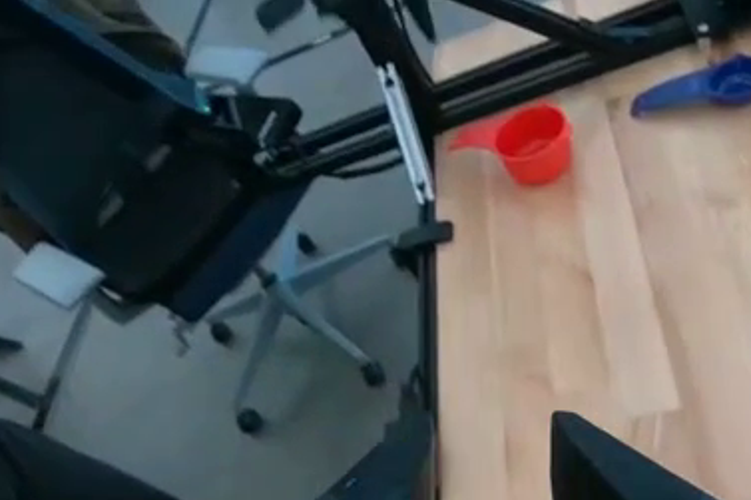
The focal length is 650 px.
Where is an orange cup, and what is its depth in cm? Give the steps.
Location: (524, 134)
Endpoints: (504, 116), (525, 185)
Apparent size = sqrt((525 - 504)^2 + (185 - 116)^2) = 72 px
True size: about 7.7 cm
Distance = focal length * true size / apparent size = 650 * 7.7 / 72 = 69.5 cm
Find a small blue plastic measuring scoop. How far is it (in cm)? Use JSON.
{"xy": [728, 84], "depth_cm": 61.5}
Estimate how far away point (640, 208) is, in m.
0.59
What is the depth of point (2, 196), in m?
1.32
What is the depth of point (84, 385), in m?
2.16
